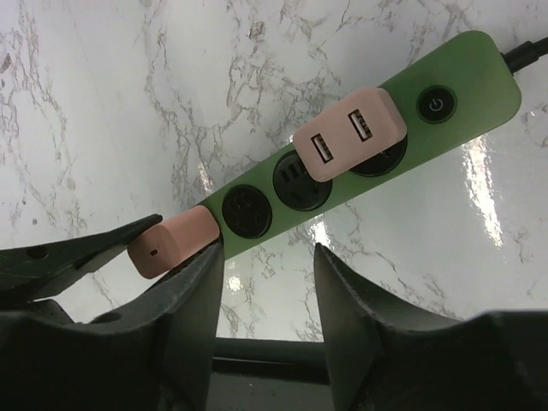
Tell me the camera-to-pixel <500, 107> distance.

It's roughly 14.8 cm from the lens.

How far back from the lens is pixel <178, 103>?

Pixel <178, 103> sits about 25.6 cm away.

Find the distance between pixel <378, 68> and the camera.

It's about 19.2 cm away.

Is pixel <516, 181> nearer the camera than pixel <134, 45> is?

Yes.

